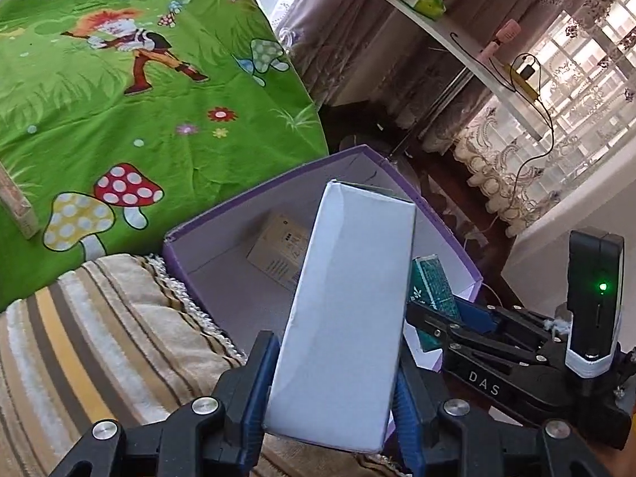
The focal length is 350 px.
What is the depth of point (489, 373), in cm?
15.7
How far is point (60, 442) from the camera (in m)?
0.09
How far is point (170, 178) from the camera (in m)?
0.29
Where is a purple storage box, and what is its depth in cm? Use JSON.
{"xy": [222, 231], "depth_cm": 33.5}
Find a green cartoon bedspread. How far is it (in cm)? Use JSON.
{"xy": [81, 85], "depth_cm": 28.6}
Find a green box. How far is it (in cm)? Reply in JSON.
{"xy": [431, 282], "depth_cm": 24.9}
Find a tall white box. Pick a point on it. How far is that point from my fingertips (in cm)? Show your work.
Where the fingertips would meet: pixel (327, 339), depth ≈ 13.1 cm
Tall white box: pixel (343, 311), depth ≈ 10.1 cm
Ahead = object depth − fingertip depth = 10.1 − 13.1 = -3.0 cm
Right of the fingertips ≈ 0.5 cm
Down from the fingertips ≈ -1.7 cm
Straight-line distance = √(ahead² + right² + down²) = √((-3.0)² + 0.5² + (-1.7)²) = 3.5 cm
